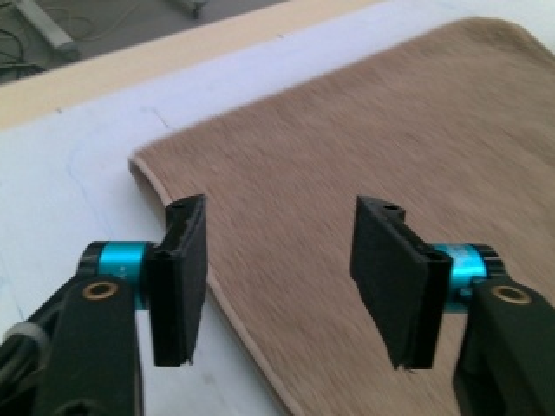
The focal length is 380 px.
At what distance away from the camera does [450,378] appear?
0.597ft

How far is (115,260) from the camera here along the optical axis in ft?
0.250

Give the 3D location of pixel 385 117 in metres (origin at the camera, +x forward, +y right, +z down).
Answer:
(0.289, 0.080, -0.068)

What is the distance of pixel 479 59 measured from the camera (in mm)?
342

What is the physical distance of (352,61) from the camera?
32.7cm

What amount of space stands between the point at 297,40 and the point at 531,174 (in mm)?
212

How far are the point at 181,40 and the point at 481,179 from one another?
267 millimetres

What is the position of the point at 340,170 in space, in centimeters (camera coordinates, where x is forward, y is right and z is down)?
(25.1, 4.1, -2.4)

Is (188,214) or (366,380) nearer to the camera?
(188,214)

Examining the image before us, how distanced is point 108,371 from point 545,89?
39.1 cm

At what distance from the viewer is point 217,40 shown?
33.4 cm

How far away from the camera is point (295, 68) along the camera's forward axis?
31.4 cm

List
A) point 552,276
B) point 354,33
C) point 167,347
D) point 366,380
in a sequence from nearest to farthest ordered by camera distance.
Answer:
point 167,347
point 366,380
point 552,276
point 354,33

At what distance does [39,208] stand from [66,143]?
54mm

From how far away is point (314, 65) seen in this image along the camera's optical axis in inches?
12.58

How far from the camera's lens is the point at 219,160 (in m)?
0.244

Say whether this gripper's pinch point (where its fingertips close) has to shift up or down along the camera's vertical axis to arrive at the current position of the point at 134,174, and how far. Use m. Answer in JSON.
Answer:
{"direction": "up", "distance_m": 0.029}

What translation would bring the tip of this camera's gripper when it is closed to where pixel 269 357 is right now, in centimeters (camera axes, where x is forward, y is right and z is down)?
(6.2, -0.3, 6.3)

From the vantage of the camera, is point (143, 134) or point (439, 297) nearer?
point (439, 297)

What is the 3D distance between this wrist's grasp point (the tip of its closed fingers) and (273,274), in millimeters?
92

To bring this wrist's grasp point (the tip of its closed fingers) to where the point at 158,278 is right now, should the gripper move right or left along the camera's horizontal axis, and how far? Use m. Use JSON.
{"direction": "left", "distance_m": 0.023}

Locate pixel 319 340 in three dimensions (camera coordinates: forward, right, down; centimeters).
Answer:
(18.4, 2.0, 6.4)

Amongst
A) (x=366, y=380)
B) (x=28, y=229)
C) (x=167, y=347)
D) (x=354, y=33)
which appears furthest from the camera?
(x=354, y=33)

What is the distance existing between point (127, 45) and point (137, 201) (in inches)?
53.61

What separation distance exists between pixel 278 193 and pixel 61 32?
142.8 centimetres

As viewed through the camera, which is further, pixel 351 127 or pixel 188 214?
pixel 351 127

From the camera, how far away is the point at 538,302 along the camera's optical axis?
0.069m
